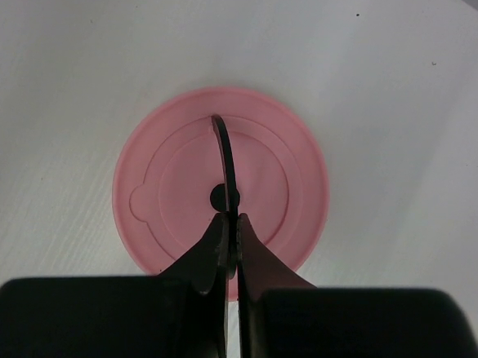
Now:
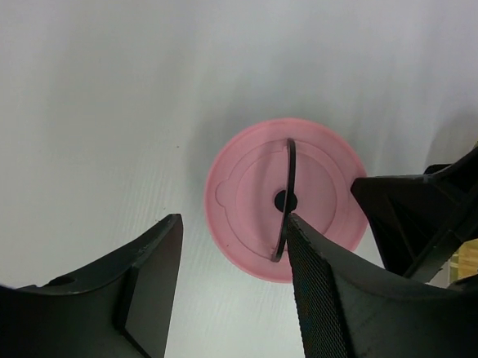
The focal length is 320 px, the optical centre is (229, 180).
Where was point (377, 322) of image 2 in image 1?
on the gripper
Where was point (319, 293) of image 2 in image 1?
on the gripper
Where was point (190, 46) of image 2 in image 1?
out of view
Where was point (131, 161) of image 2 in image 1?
out of view
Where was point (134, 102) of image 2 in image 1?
out of view
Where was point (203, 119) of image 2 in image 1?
out of view
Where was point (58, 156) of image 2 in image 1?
out of view
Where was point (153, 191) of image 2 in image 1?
out of view
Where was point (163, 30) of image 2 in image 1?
out of view
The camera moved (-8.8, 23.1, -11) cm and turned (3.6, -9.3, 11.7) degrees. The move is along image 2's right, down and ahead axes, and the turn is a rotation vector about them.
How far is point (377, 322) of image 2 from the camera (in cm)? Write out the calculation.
Match in image 1: it moves with the camera, so can't triangulate
Estimated depth ≈ 5.3 cm
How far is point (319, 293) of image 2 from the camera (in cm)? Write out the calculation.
Match in image 1: it moves with the camera, so can't triangulate
Estimated depth ≈ 8.8 cm
